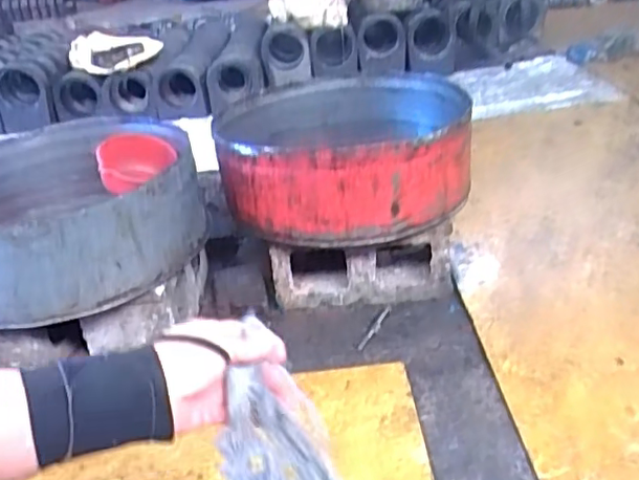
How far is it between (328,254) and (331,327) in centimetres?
17.5

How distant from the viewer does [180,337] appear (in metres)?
0.433

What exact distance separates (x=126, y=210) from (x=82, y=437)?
0.769m

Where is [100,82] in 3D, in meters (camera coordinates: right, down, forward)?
(-0.935, -0.672, 2.699)

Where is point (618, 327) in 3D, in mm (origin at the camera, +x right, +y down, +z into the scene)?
(568, 166, 1202)

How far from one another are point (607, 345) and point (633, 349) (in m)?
0.045

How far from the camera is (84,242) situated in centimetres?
111.1

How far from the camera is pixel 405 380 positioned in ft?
3.712

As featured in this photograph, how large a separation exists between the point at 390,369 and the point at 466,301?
252 millimetres

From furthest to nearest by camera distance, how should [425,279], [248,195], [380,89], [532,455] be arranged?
[380,89], [425,279], [248,195], [532,455]

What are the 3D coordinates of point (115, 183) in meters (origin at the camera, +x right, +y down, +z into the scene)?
(-0.440, -0.121, 1.368)

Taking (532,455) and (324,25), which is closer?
(532,455)

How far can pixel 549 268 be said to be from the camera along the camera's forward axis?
1.384 meters

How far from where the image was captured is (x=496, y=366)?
114.1 cm

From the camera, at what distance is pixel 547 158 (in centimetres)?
193.8

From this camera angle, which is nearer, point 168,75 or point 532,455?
point 532,455

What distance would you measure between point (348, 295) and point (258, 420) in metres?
0.900

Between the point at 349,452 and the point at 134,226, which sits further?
the point at 134,226

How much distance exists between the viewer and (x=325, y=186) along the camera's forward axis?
1.164 m

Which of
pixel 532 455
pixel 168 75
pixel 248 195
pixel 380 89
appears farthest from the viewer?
pixel 168 75

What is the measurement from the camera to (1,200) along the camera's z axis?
146.0 cm

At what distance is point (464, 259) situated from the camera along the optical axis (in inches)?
56.91

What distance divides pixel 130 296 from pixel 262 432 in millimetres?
772
